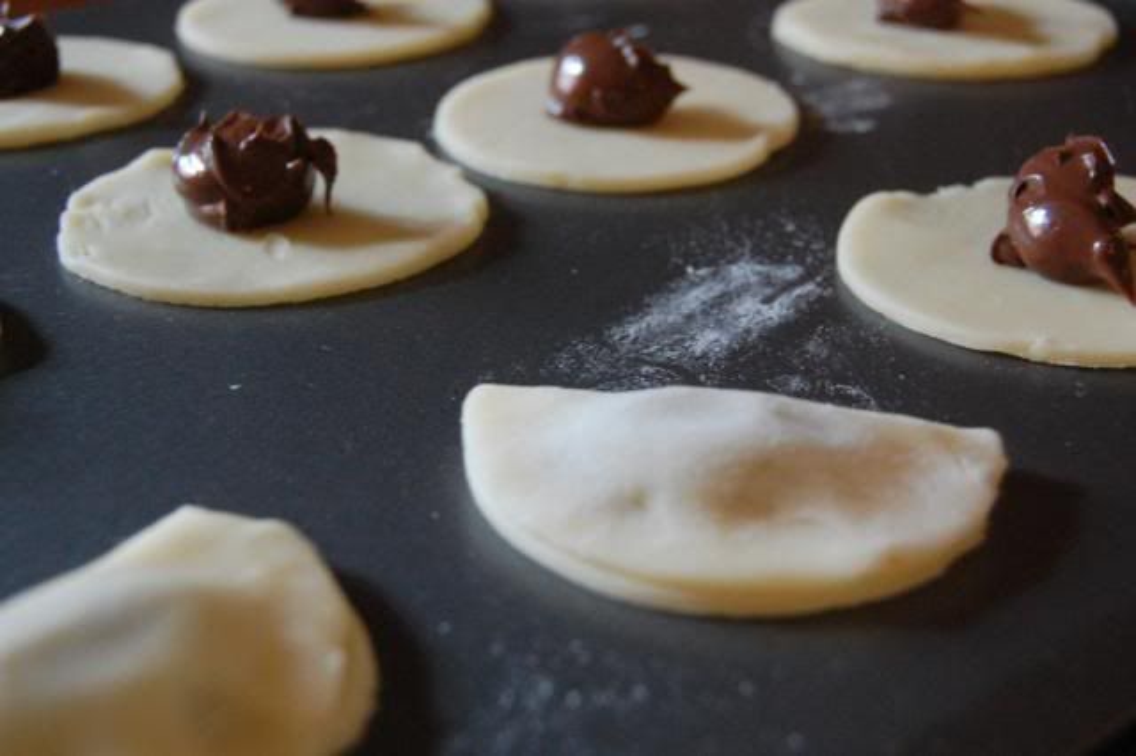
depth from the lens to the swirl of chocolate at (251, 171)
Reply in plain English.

39.1 centimetres from the camera.

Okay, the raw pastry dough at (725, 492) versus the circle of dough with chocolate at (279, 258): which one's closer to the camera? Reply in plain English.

The raw pastry dough, I think.

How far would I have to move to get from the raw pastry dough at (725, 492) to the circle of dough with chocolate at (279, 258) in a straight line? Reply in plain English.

Around 10.9 centimetres, point to point.

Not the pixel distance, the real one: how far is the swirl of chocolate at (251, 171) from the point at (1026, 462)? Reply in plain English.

Best guess: 14.6 centimetres.

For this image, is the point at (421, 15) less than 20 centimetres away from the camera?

nope

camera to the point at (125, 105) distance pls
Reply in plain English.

45.1 centimetres from the camera.

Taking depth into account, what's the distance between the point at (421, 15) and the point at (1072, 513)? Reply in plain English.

22.8 centimetres

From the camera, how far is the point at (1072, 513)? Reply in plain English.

About 32.9 centimetres.

